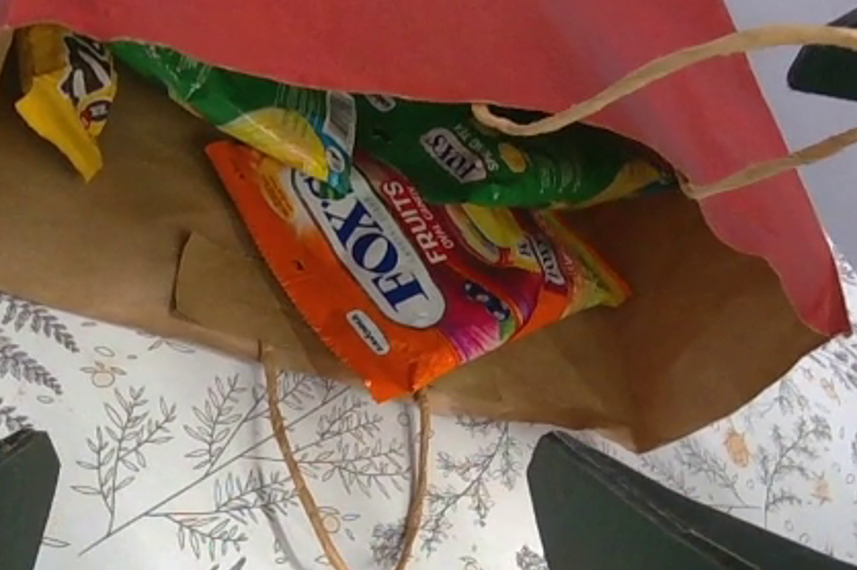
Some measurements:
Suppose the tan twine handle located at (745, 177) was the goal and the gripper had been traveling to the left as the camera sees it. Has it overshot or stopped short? overshot
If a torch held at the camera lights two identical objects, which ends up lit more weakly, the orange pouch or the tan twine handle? the orange pouch
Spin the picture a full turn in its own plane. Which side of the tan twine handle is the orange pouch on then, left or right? left
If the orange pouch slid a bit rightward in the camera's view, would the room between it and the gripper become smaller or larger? larger
